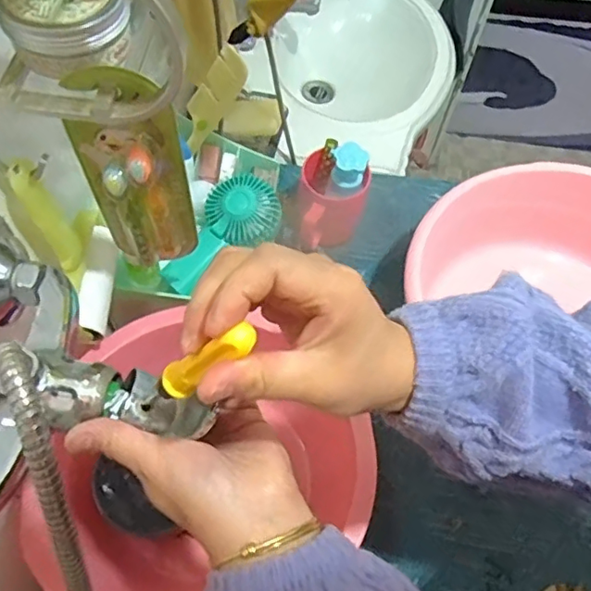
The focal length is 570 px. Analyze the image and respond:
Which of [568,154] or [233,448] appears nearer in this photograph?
[233,448]

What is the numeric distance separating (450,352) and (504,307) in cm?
3.5

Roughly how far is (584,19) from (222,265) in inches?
99.61

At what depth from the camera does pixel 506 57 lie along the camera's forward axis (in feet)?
7.049

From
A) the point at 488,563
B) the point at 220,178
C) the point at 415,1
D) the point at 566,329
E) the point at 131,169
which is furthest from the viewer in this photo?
the point at 415,1

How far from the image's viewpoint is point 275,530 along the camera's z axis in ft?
0.935

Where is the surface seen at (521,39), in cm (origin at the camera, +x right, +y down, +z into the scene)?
(87.0, -98.8, 220.0)

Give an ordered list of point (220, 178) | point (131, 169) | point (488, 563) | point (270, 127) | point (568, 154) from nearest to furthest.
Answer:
point (131, 169)
point (488, 563)
point (220, 178)
point (270, 127)
point (568, 154)

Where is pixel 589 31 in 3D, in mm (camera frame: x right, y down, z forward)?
(1156, -1036, 2242)

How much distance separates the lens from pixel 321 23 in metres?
1.045

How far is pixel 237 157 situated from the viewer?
2.346 ft

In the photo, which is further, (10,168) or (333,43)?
(333,43)

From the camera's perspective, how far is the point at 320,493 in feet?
1.714

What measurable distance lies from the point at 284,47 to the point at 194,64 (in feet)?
1.225

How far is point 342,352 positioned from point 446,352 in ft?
0.192

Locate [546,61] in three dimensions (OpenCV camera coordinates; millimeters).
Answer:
(955, -888, 2165)

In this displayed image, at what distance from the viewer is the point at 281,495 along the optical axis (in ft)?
0.969

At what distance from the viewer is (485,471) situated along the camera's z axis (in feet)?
0.953

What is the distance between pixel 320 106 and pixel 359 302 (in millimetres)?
932

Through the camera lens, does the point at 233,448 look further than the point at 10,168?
No

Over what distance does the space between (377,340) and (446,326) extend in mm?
47

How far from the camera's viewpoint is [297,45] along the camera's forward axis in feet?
3.509

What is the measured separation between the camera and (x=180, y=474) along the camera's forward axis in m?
0.290
